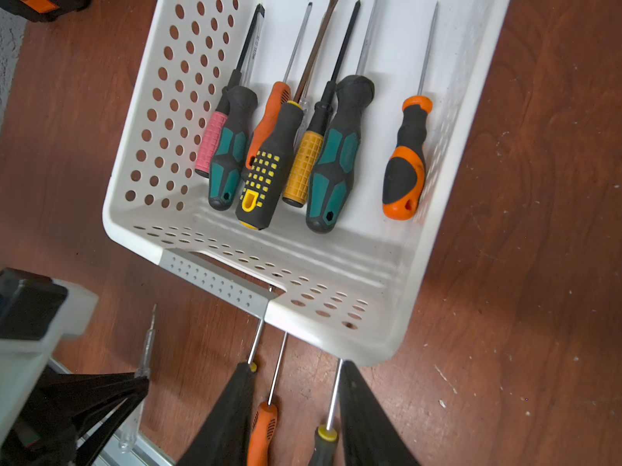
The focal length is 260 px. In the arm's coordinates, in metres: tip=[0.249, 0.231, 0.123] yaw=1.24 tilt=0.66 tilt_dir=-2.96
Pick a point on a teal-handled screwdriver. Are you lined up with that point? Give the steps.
Teal-handled screwdriver: pixel (332, 175)
Where the gripper would land if lowered vertically: (318, 346)
Error right in the picture ≈ -0.003 m
Error up in the picture ≈ 0.092 m
Picture right, in the arm's axes = (cos(yaw), sin(yaw)) = (cos(1.24), sin(1.24)) = (0.325, 0.946)
Picture up, in the arm's axes = (-sin(yaw), cos(yaw)) = (-0.946, 0.325)
Move = error right · picture right + error up · picture up = -0.003 · (0.325, 0.946) + 0.092 · (-0.946, 0.325) = (-0.088, 0.027) m
Target = tip + move = (0.249, 0.231) + (-0.088, 0.027) = (0.161, 0.258) m
Distance to move = √((-0.088)² + 0.027²) = 0.092 m
Lined up (within 0.02 m)? 0.092 ≥ 0.02, so no
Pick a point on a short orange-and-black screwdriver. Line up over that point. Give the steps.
Short orange-and-black screwdriver: pixel (404, 169)
Where the gripper would land if lowered vertically: (318, 346)
Error right in the picture ≈ 0.044 m
Error up in the picture ≈ 0.092 m
Picture right, in the arm's axes = (cos(yaw), sin(yaw)) = (cos(1.24), sin(1.24)) = (0.325, 0.946)
Picture up, in the arm's axes = (-sin(yaw), cos(yaw)) = (-0.946, 0.325)
Move = error right · picture right + error up · picture up = 0.044 · (0.325, 0.946) + 0.092 · (-0.946, 0.325) = (-0.073, 0.072) m
Target = tip + move = (0.249, 0.231) + (-0.073, 0.072) = (0.176, 0.303) m
Distance to move = √((-0.073)² + 0.072²) = 0.103 m
Lined up to begin with (within 0.02 m)? 0.103 ≥ 0.02, so no
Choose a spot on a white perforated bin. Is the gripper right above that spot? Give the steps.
White perforated bin: pixel (350, 274)
Where the gripper would land if lowered vertically: (318, 346)
Error right in the picture ≈ 0.004 m
Error up in the picture ≈ 0.027 m
Picture right, in the arm's axes = (cos(yaw), sin(yaw)) = (cos(1.24), sin(1.24)) = (0.325, 0.946)
Picture up, in the arm's axes = (-sin(yaw), cos(yaw)) = (-0.946, 0.325)
Move = error right · picture right + error up · picture up = 0.004 · (0.325, 0.946) + 0.027 · (-0.946, 0.325) = (-0.024, 0.013) m
Target = tip + move = (0.249, 0.231) + (-0.024, 0.013) = (0.225, 0.244) m
Distance to move = √((-0.024)² + 0.013²) = 0.027 m
Lined up (within 0.02 m)? 0.027 ≥ 0.02, so no
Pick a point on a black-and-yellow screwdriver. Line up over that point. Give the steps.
Black-and-yellow screwdriver: pixel (275, 156)
Where the gripper would land if lowered vertically: (318, 346)
Error right in the picture ≈ -0.042 m
Error up in the picture ≈ 0.108 m
Picture right, in the arm's axes = (cos(yaw), sin(yaw)) = (cos(1.24), sin(1.24)) = (0.325, 0.946)
Picture up, in the arm's axes = (-sin(yaw), cos(yaw)) = (-0.946, 0.325)
Move = error right · picture right + error up · picture up = -0.042 · (0.325, 0.946) + 0.108 · (-0.946, 0.325) = (-0.116, -0.005) m
Target = tip + move = (0.249, 0.231) + (-0.116, -0.005) = (0.133, 0.226) m
Distance to move = √((-0.116)² + (-0.005)²) = 0.116 m
Lined up to begin with (within 0.02 m)? 0.116 ≥ 0.02, so no
